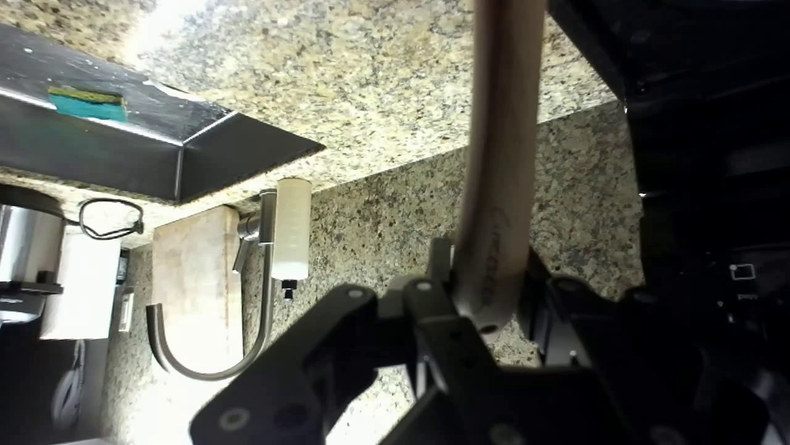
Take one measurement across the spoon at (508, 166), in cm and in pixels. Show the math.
True size ≈ 2.0 cm
Edges: (467, 163), (534, 169)
Size in pixels = √((534 - 467)² + (169 - 163)²) = 67 px
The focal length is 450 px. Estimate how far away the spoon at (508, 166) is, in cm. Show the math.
Depth = focal length × true size / size in pixels = 450 × 2.0 / 67 = 13.4 cm
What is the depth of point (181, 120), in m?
0.953
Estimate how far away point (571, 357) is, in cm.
11.1
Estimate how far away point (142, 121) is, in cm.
94.8
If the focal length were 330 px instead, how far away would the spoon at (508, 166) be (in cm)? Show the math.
Depth = focal length × true size / size in pixels = 330 × 2.0 / 67 = 9.9 cm
